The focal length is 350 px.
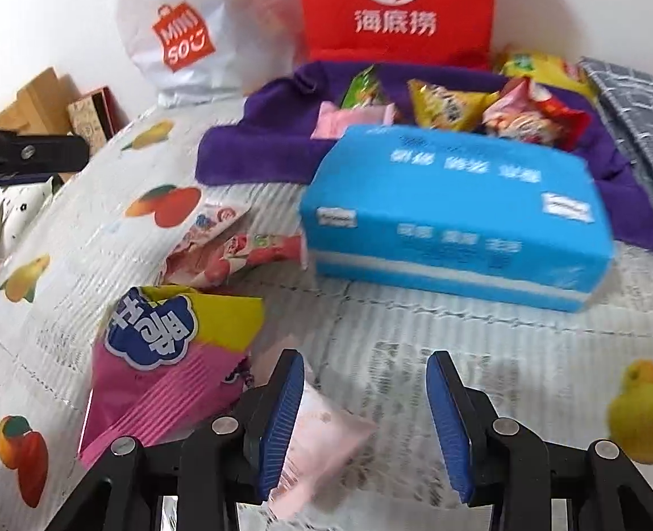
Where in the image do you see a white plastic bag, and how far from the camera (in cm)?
[177,14], 33.7 cm

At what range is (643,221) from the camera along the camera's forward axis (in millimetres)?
174

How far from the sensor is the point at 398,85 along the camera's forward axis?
0.36 meters

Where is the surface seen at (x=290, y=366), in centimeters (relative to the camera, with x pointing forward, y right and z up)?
(10.4, -1.2, -3.1)

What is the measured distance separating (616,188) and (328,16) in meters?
0.36

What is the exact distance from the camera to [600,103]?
278 mm

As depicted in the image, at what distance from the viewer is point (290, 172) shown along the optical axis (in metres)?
0.26

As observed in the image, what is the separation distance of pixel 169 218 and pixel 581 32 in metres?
0.56

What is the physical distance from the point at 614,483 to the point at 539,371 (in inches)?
4.43

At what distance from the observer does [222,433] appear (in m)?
0.07

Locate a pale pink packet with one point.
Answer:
(330,441)

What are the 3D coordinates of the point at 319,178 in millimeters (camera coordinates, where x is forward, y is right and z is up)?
(175, -4, 44)

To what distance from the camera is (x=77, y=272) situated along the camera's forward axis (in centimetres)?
24.7

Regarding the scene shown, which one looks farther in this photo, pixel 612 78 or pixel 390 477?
pixel 612 78

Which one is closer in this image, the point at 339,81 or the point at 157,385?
the point at 157,385

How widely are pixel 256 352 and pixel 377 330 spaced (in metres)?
0.07

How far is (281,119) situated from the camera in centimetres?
31.7

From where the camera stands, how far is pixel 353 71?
37.5 centimetres

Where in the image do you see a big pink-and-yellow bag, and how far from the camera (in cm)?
[165,355], 11.6 cm

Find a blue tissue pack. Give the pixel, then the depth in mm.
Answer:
[455,219], 145 mm

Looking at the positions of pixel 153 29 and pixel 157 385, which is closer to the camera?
pixel 157 385

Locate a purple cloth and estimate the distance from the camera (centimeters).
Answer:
(245, 151), 26.5 centimeters
